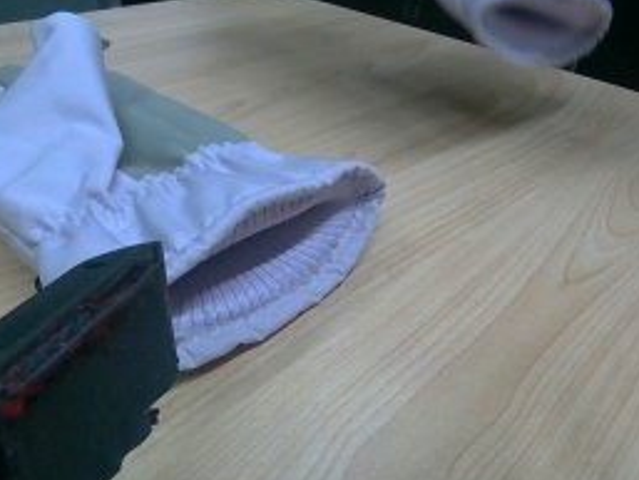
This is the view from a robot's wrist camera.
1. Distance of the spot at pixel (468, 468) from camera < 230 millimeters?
Yes
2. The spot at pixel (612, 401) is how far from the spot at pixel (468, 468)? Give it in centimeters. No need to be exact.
Roughly 5 centimeters.
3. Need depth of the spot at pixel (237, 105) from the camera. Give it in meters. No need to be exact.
The spot at pixel (237, 105) sits about 0.33 meters away.
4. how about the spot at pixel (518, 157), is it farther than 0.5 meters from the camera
No
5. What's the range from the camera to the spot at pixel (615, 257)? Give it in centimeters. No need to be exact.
Somewhere near 21 centimeters.
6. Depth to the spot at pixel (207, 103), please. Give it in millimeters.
Maybe 337 millimeters.
